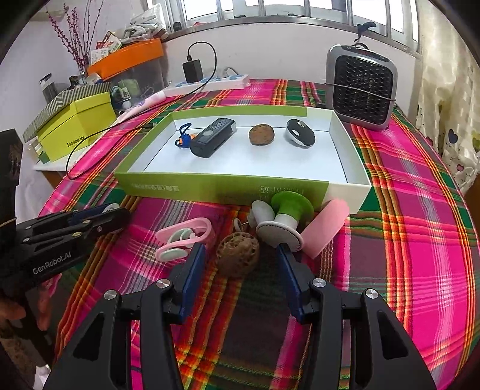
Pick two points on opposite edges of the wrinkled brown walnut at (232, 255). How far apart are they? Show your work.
Actual size ~ 2.6 cm
Edges: (217, 255), (259, 255)
Size in pixels = 259 - 217 = 42 px
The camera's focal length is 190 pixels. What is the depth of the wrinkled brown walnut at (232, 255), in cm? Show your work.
Depth = focal length * actual size / size in pixels = 190 * 2.6 / 42 = 11.8 cm
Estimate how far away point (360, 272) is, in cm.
10.8
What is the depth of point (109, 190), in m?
0.204
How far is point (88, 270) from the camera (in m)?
0.130
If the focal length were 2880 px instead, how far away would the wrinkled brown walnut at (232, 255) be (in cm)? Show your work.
Depth = focal length * actual size / size in pixels = 2880 * 2.6 / 42 = 178.3 cm
